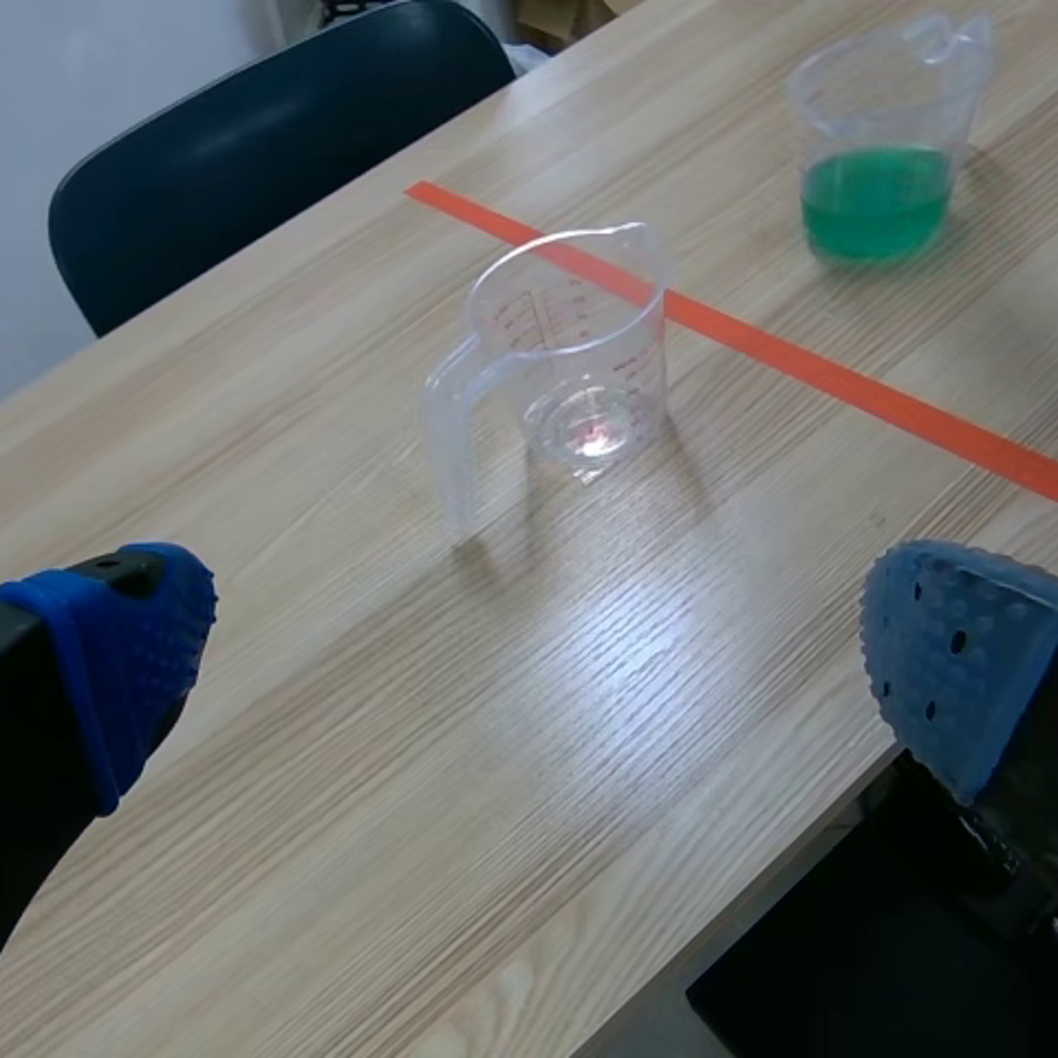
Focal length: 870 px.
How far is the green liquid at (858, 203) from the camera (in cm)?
43.8
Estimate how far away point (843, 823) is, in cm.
31.6
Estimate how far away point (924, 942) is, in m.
0.32
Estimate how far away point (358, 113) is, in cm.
76.6
